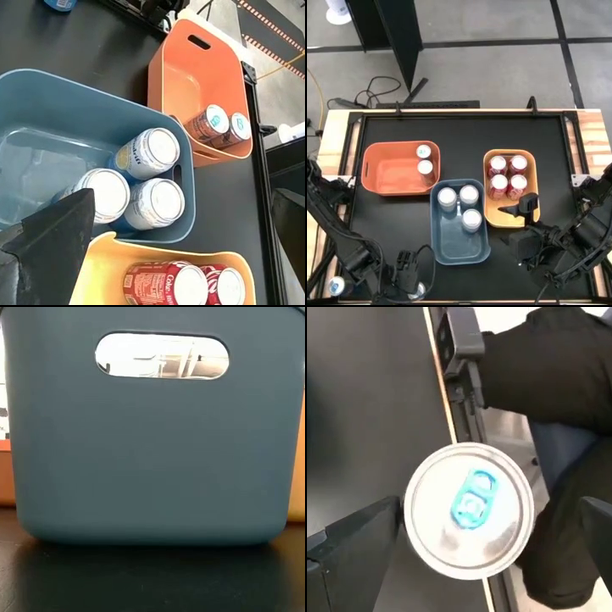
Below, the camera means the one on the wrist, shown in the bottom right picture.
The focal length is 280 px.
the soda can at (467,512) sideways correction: Left 0.9 centimeters.
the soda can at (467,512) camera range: 10.1 centimeters.
